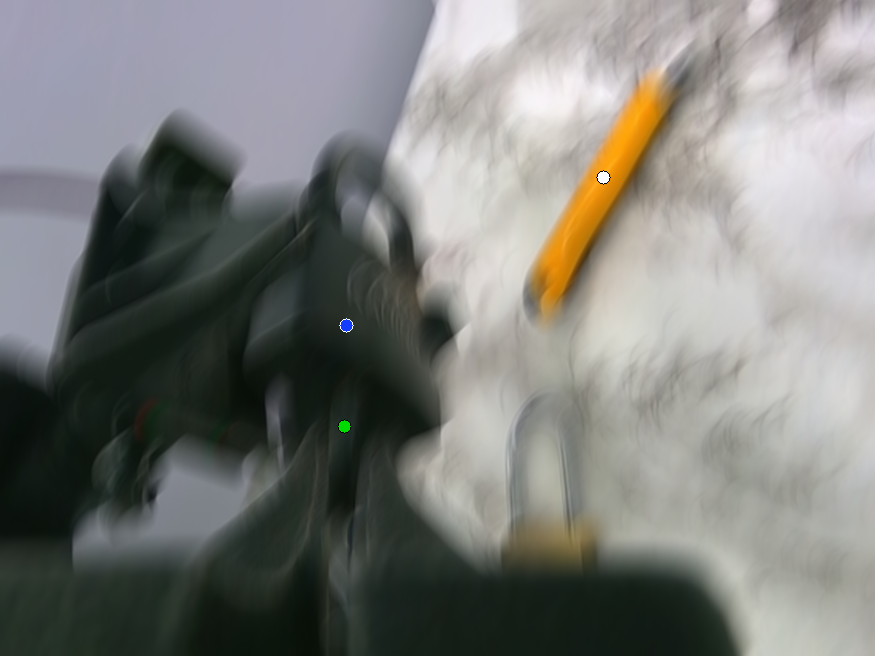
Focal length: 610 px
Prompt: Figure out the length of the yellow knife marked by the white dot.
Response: 14.2 centimetres

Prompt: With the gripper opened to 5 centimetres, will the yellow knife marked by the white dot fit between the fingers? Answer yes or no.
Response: yes

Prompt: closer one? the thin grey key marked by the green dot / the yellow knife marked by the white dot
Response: the thin grey key

